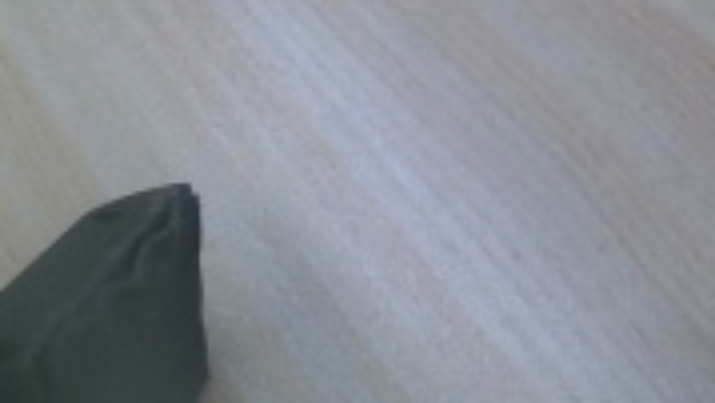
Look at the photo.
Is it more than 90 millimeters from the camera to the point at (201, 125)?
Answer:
yes
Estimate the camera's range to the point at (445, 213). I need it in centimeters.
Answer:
11.2 centimeters
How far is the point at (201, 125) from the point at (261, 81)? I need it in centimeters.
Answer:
1.1 centimeters
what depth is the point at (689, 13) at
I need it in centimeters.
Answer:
12.4 centimeters
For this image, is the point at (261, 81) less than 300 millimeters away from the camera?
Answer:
yes
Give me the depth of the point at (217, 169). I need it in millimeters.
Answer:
118 millimeters
